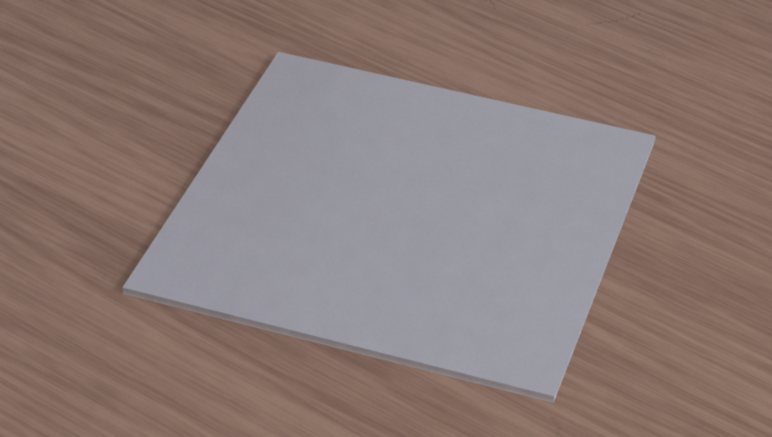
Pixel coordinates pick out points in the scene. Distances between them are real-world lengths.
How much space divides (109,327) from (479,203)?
98mm

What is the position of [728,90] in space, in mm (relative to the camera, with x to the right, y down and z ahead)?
(91, -34, 568)

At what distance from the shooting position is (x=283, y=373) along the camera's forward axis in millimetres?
475

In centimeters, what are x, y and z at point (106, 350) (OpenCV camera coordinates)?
(-6.3, 3.0, 47.9)

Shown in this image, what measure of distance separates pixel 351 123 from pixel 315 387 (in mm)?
96

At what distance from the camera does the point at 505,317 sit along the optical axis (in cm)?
49.0

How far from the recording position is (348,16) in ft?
1.93

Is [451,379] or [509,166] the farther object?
[509,166]

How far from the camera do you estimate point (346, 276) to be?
1.638 feet

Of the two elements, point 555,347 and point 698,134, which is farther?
point 698,134

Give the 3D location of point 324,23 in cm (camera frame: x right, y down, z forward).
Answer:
(-1.7, -5.4, 58.5)

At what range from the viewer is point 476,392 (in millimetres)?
473

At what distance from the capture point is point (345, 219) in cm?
51.5

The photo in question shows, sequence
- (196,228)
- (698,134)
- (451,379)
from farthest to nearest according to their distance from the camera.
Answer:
(698,134), (196,228), (451,379)

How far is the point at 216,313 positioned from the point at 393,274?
43 millimetres

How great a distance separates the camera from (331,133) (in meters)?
0.54

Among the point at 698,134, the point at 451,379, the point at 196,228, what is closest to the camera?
the point at 451,379

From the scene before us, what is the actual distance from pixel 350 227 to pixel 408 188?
2.1cm

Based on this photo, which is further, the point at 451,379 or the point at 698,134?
the point at 698,134

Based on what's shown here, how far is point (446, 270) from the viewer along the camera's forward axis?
502 mm

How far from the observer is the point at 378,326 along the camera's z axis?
486mm

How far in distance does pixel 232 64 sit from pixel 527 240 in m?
0.10

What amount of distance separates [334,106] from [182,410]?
11.6 centimetres
